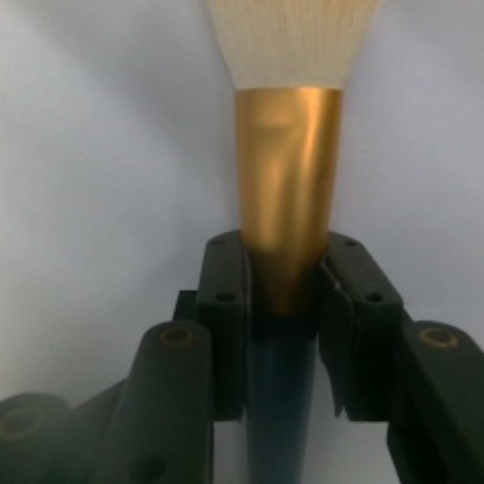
depth of the brush @ 287,39 (cm): 7
longest extent of the copper ferrule (cm): 4
